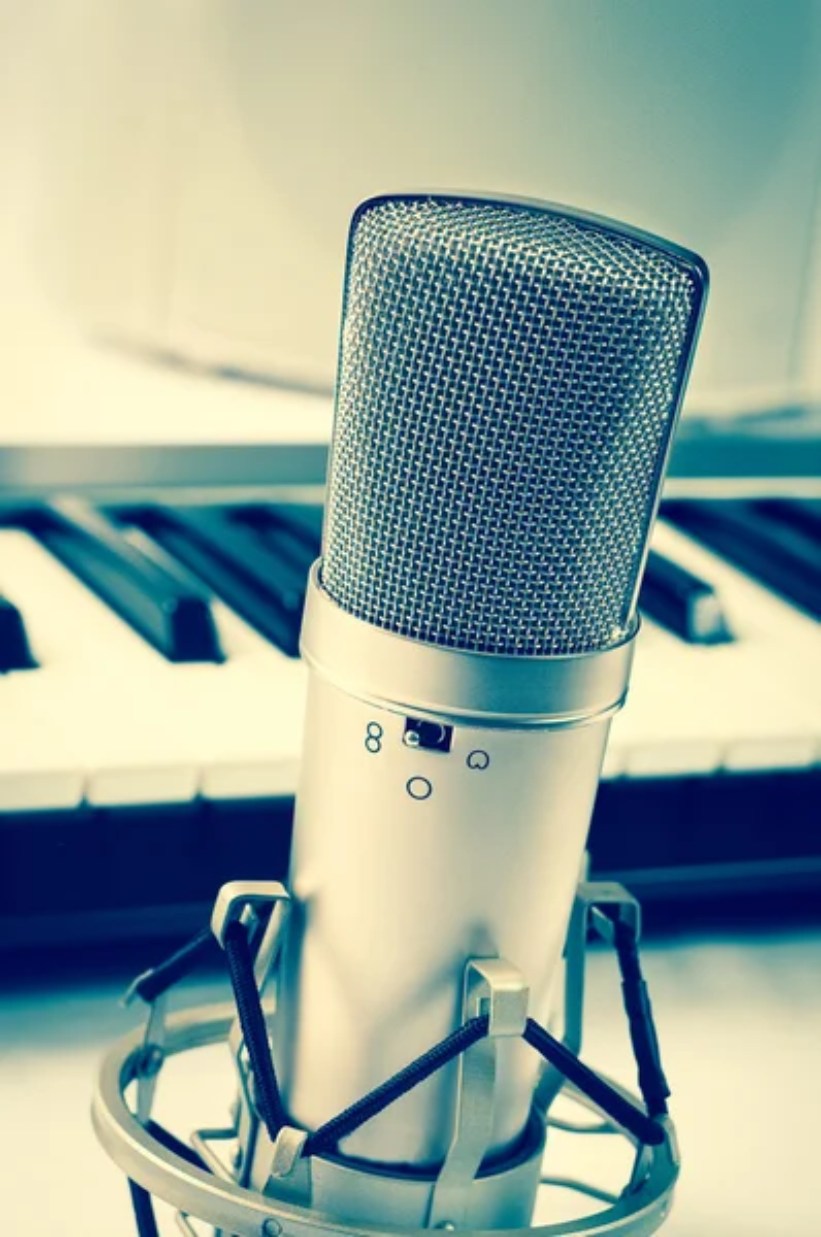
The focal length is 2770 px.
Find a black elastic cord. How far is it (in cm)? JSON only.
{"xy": [254, 1027], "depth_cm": 41.6}
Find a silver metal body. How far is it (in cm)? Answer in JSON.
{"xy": [430, 864], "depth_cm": 40.7}
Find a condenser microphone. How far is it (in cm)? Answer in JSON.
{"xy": [463, 648], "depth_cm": 39.7}
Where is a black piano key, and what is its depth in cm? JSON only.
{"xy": [128, 582], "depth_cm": 63.8}
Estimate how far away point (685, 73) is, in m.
0.70
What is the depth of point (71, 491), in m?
0.68
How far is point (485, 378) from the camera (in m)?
0.38
